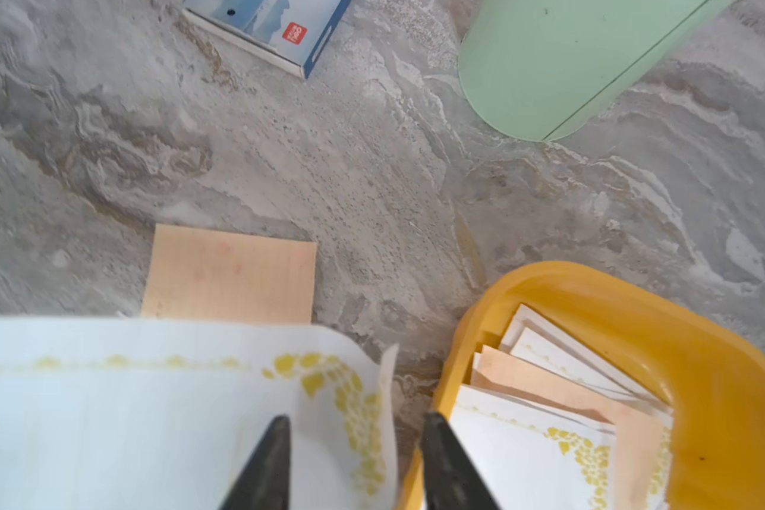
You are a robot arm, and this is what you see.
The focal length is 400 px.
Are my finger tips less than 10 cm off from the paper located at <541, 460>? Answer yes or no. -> no
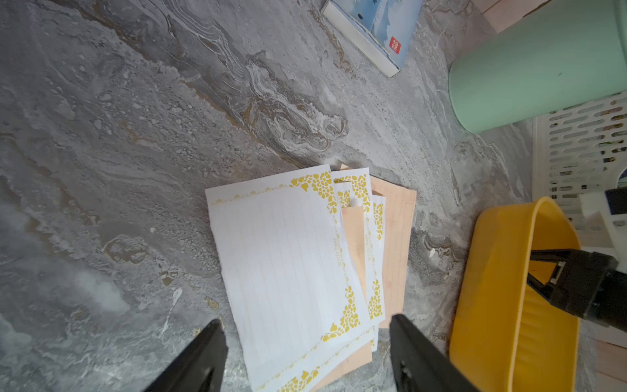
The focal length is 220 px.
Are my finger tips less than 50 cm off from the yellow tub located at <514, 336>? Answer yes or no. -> yes
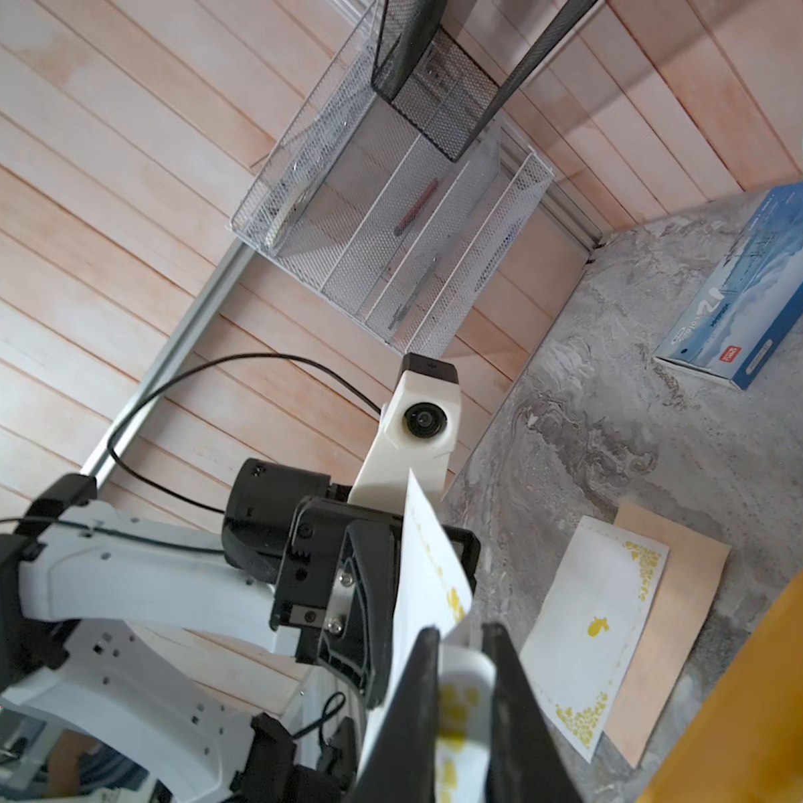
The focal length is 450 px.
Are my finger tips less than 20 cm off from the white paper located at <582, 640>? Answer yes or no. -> no
